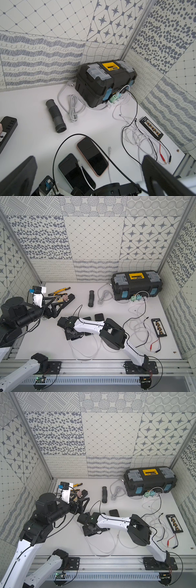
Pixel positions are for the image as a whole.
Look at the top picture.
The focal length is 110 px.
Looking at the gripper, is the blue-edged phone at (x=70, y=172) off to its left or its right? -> left
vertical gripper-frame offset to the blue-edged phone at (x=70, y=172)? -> 32.7 cm down
